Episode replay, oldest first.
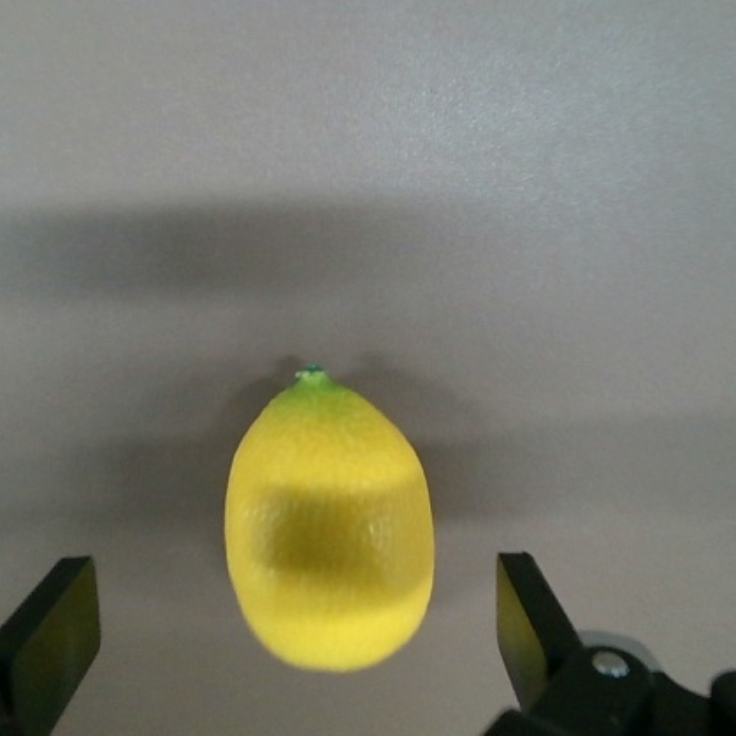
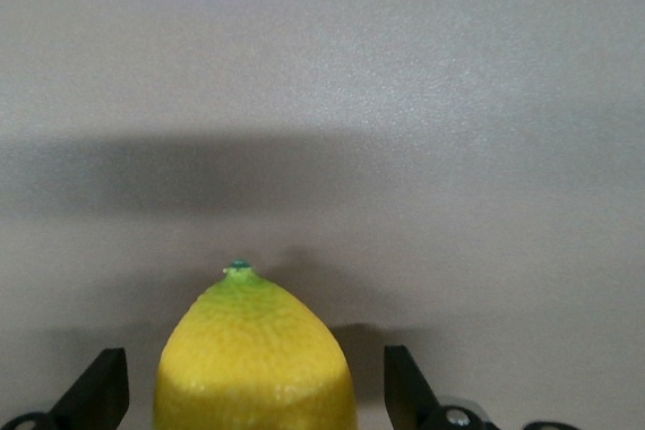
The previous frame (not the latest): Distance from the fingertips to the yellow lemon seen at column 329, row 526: 1.8 cm.
